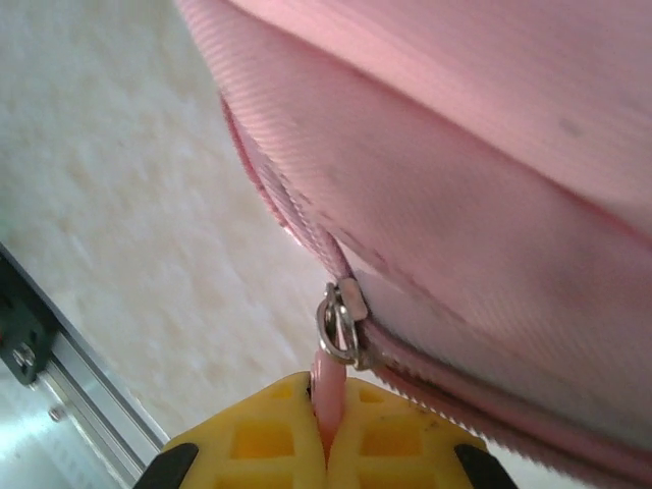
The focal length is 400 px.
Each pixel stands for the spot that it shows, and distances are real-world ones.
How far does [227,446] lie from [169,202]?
0.552 feet

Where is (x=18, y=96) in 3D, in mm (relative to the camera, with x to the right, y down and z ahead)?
(-197, -98, 254)

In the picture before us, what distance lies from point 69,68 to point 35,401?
0.255m

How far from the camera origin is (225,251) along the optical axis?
197 millimetres

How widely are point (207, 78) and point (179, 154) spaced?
0.129ft

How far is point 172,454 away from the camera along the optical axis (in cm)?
6.1

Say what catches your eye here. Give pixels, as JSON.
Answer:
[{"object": "slider", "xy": [341, 321]}]

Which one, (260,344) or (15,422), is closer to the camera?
(260,344)

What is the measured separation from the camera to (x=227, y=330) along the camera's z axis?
20.5cm

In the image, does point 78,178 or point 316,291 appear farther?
point 78,178

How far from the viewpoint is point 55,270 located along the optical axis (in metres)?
0.269

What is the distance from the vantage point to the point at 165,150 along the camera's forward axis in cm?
20.4

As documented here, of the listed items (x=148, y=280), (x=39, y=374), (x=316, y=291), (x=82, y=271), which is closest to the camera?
(x=316, y=291)

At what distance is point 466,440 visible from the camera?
2.51 inches

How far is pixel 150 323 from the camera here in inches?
9.16

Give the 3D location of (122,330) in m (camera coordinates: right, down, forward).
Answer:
(-0.126, 0.051, 0.246)

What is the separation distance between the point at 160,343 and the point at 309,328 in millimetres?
103

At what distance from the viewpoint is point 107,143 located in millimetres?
223
